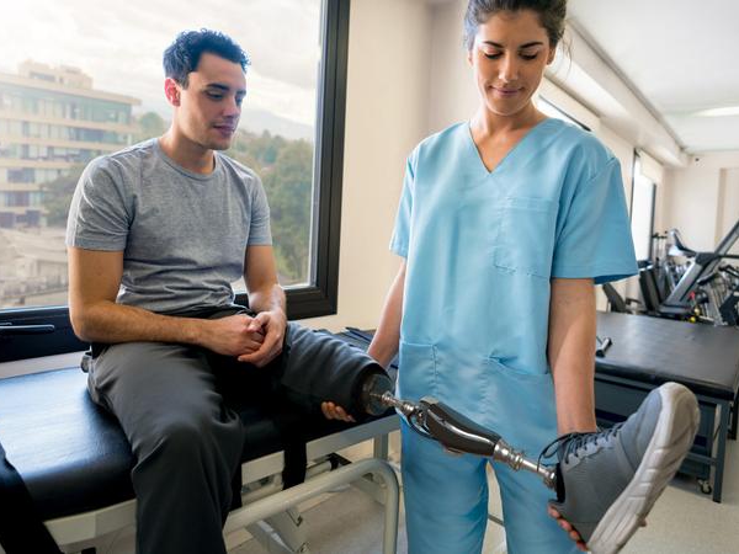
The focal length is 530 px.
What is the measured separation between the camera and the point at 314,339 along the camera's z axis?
1151 mm

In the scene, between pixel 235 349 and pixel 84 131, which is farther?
pixel 84 131

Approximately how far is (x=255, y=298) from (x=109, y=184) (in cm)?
50

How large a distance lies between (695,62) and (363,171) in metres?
3.10

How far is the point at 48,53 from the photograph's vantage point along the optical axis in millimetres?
1485

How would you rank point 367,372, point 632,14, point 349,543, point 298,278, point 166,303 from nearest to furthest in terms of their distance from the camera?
1. point 367,372
2. point 166,303
3. point 349,543
4. point 298,278
5. point 632,14

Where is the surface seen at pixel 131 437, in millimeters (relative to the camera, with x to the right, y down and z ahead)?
(-396, 267, 865)

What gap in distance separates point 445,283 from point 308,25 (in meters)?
1.60

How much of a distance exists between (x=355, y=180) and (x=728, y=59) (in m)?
3.27

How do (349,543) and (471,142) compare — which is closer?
(471,142)

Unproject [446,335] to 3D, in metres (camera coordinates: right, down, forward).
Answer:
(0.15, 0.12, 1.05)

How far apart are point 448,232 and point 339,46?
1.44 meters

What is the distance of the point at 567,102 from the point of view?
151 inches

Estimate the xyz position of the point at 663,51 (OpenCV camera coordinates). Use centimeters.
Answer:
(204, -158, 371)

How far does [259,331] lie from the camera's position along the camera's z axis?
3.84 feet

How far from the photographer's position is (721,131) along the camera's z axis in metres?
6.43

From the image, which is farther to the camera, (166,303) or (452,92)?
(452,92)

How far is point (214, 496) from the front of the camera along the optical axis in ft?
2.75

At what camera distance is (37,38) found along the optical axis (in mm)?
1462

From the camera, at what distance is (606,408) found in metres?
2.34

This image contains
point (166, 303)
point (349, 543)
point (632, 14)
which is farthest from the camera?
point (632, 14)

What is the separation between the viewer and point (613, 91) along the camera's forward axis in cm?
411

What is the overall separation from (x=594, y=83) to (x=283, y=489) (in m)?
3.63
